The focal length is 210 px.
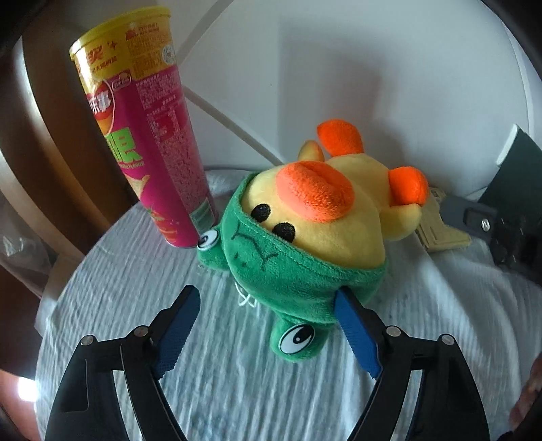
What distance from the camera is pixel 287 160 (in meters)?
0.263

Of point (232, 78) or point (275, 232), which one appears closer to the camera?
point (275, 232)

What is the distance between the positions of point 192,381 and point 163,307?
0.071 metres

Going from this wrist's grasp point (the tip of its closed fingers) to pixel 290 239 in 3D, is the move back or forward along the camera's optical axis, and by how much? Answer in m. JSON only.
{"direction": "back", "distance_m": 0.024}

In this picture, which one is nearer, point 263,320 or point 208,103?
point 263,320

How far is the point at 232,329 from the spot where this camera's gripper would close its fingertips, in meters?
0.056

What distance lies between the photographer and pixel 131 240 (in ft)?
0.671

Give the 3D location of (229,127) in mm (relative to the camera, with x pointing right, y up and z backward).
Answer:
(-46, 129, -232)

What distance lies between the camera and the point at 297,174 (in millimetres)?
105

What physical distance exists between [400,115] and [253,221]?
0.213 meters

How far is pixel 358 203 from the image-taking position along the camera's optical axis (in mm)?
114

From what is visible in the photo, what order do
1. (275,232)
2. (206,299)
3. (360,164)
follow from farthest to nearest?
(206,299) > (360,164) > (275,232)

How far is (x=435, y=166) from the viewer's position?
209 mm

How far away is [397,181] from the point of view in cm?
13.8

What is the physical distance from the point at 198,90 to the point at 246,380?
290mm

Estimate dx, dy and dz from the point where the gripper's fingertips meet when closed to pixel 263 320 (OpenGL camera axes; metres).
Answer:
(-0.003, -0.036, -0.026)

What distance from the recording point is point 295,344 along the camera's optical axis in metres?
0.111

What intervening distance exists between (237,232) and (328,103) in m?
0.177

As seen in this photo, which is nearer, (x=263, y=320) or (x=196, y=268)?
(x=263, y=320)

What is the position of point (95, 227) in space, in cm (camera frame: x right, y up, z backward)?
(-29.3, 0.7, -26.9)

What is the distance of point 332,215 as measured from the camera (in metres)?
0.101

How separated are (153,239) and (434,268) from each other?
1.004ft

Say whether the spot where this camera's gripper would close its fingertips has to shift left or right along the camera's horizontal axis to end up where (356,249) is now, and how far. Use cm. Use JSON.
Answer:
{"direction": "right", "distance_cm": 4.9}

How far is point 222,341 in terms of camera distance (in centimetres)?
14.7

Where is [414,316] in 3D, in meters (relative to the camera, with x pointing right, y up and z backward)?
(0.137, -0.078, -0.146)

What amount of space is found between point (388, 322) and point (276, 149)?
231 mm

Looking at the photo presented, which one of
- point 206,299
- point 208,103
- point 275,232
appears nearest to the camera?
point 275,232
